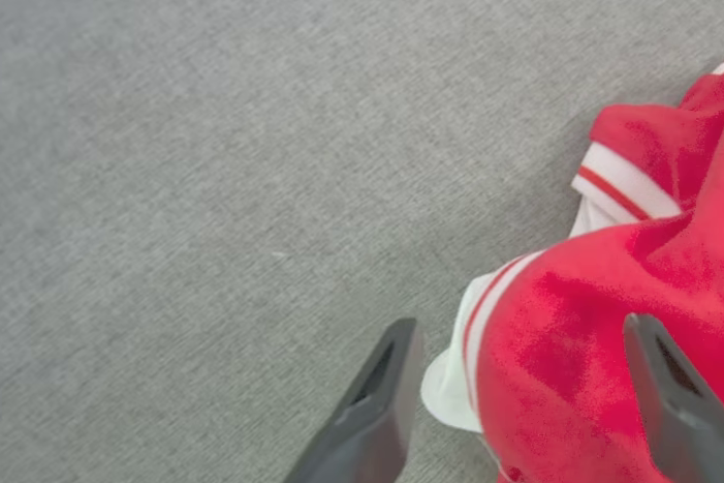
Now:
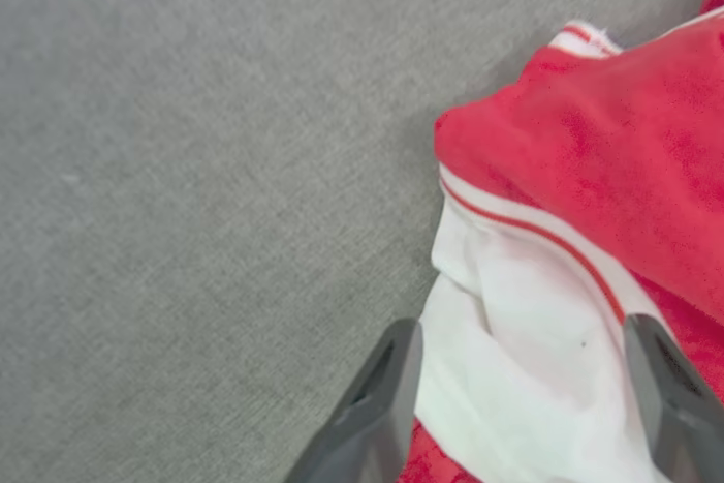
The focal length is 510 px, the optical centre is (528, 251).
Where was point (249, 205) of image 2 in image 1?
[435, 281]
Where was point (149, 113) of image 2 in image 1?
[350, 194]
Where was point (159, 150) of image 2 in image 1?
[358, 229]
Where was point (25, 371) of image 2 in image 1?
[231, 432]
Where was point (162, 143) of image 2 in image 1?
[361, 222]
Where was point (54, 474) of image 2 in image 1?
out of view
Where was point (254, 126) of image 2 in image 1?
[442, 207]
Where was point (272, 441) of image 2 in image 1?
out of view
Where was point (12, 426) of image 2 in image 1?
out of view
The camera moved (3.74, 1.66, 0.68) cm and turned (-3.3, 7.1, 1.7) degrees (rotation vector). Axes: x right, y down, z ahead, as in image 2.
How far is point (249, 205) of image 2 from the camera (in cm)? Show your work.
In image 1: (435, 281)
Lens distortion: small
Corrected for the turn = (435, 281) rotated by (3.3, -7.1, -1.7) degrees = (369, 256)
Parallax in x = 369 - 249 = 120 px
Pixels from centre = 369 - 528 = -159 px
Depth = (focal length × move right - pixels from centre × move ahead) / parallax = (510 × 3.74 - (-159) × 0.68) / 120 = (1907.4 - (-108.12)) / 120 = 2015.52 / 120 = 16.8 cm
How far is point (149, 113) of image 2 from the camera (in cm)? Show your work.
In image 1: (350, 194)
Lens distortion: too large to triangulate
Depth by eye ≈ 15.7 cm
